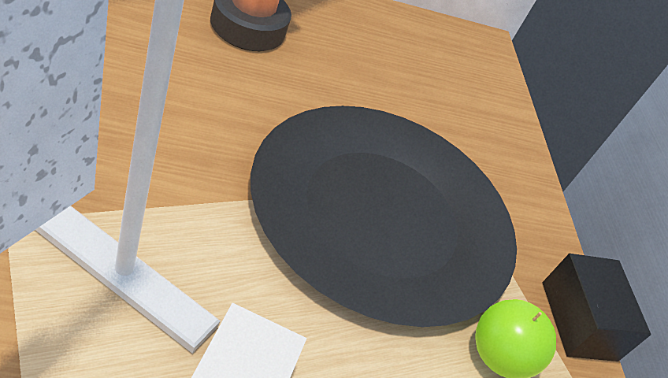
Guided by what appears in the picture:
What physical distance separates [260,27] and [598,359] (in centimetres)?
46.2

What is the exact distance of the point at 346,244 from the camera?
61.2 cm

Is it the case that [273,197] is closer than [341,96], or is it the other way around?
[273,197]

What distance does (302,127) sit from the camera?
0.680 meters

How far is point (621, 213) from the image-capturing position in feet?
3.568

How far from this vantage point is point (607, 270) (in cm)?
62.9

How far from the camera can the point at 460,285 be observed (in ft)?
2.009

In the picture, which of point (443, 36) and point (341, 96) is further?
point (443, 36)

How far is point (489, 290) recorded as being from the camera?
2.014 ft

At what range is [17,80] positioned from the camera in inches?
10.75

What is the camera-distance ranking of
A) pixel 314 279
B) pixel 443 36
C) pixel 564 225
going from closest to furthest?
pixel 314 279 → pixel 564 225 → pixel 443 36

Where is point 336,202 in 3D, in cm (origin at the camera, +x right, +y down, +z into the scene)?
(0.3, 1.3, 64.2)

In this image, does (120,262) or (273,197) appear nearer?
(120,262)

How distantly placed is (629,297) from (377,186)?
0.804 ft

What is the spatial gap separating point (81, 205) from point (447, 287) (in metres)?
0.312

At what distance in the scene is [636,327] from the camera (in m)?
0.593

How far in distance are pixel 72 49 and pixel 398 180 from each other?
0.435m

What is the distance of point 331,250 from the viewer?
0.601 m

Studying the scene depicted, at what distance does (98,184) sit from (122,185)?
0.064ft

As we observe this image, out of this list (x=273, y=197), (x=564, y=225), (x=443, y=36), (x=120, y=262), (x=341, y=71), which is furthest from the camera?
(x=443, y=36)

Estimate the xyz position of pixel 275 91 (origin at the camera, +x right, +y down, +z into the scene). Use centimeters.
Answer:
(-6.1, -10.1, 72.9)

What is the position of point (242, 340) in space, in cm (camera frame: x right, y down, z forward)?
(-6.3, 10.3, 47.8)

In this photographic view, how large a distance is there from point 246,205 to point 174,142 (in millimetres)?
94
